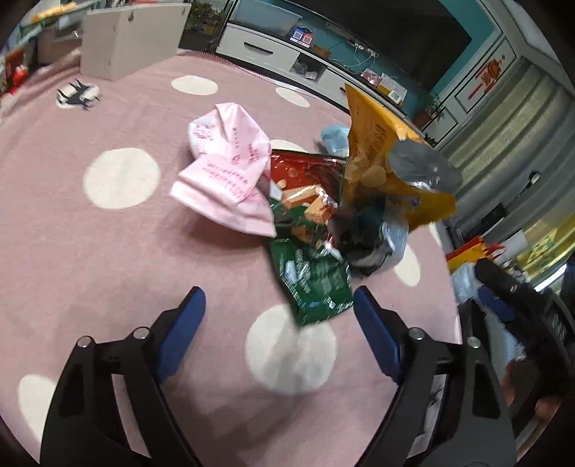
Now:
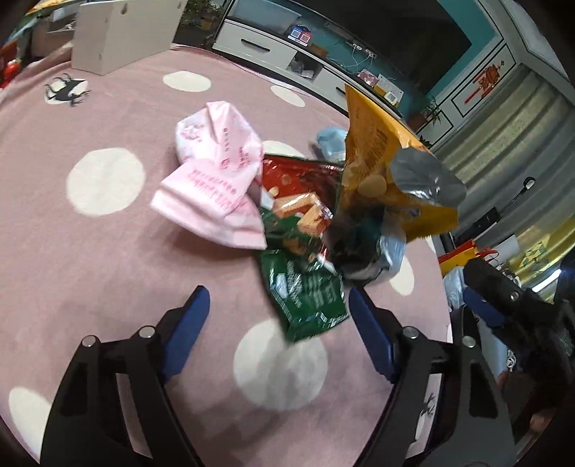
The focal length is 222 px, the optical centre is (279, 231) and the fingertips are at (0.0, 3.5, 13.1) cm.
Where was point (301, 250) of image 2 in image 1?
[309, 238]
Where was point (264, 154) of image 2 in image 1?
[272, 149]
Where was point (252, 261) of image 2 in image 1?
[263, 250]
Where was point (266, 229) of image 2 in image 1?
[276, 218]
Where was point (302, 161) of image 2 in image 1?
[307, 155]
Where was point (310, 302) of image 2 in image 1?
[318, 289]
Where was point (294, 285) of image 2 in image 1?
[302, 271]
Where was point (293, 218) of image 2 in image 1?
[300, 208]
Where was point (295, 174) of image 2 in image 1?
[300, 167]
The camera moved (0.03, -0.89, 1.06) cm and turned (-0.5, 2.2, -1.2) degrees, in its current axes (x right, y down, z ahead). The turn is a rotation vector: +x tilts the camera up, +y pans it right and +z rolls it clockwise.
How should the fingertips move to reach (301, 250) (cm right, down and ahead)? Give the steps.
Match in image 1: (309, 238)
Lens distortion: too large to triangulate
Depth by eye ≈ 15.5 cm
Right of the camera = (x − centre x) × depth ÷ focal length = (301 − 279) × 15.5 ÷ 222 = 1.5 cm
Down from the camera = (y − centre y) × depth ÷ focal length = (250 − 231) × 15.5 ÷ 222 = 1.3 cm
Offset = (right, down, depth) − fingertips = (1.5, 1.3, 15.5) − (0.0, 3.5, 13.1) = (1.5, -2.2, 2.4) cm
Between the fingers? no
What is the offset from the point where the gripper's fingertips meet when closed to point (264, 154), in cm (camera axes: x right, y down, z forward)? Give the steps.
Match in image 1: (272, 149)
Lens distortion: small
With the camera's turn undone = (272, 149) rotated by (0.5, -2.2, 1.2) degrees = (265, 146)
Shift in y = 146 − 154 = -8 px, too small to triangulate
Depth by eye ≈ 14.3 cm
Right of the camera ≈ -1.0 cm
Down from the camera ≈ -5.2 cm
Offset = (right, down, depth) − fingertips = (-1.0, -5.2, 14.3) − (0.0, 3.5, 13.1) = (-1.0, -8.7, 1.2) cm
Between the fingers? no
